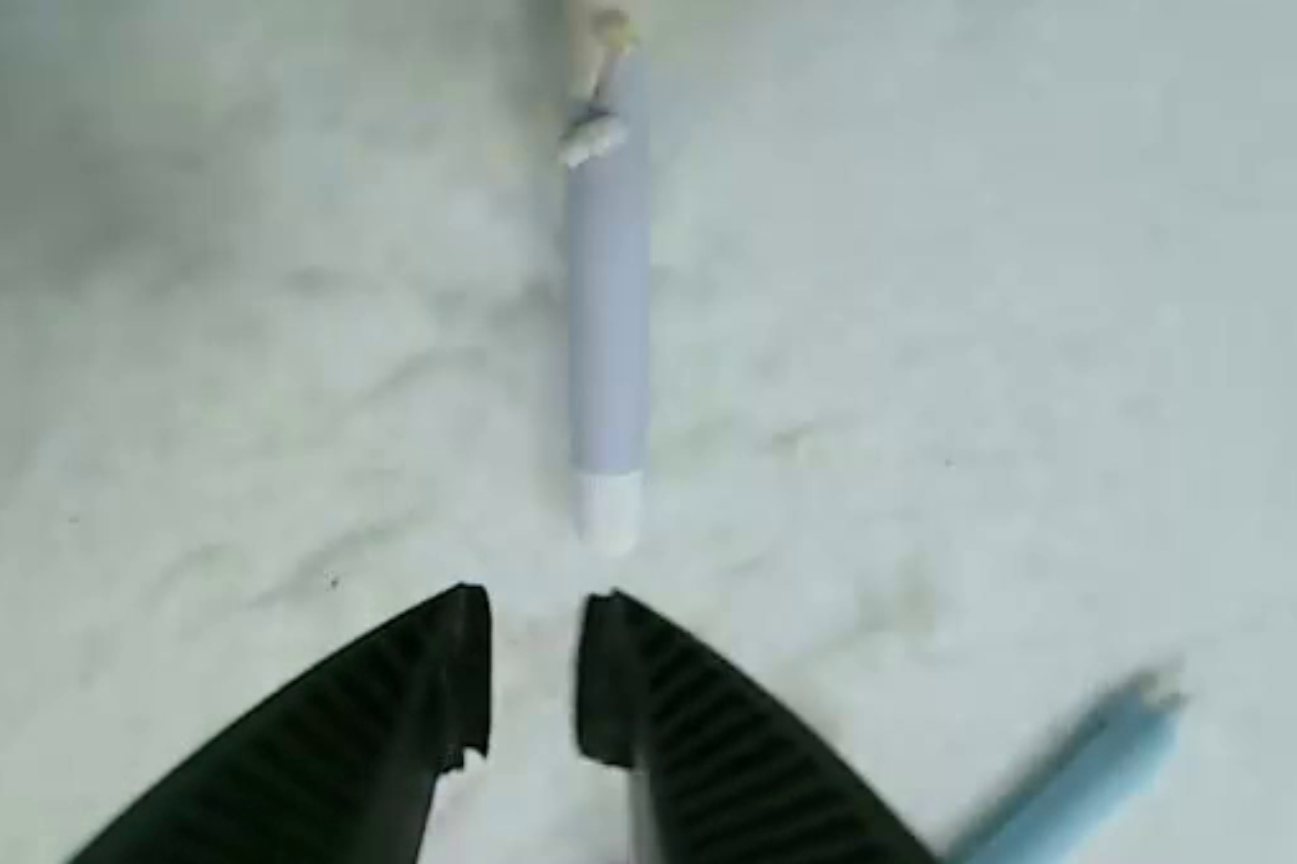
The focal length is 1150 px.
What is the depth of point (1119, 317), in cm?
19.4
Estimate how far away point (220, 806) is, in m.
0.102
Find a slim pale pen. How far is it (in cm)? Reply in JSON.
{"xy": [605, 314], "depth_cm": 18.6}
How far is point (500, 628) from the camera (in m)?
0.209
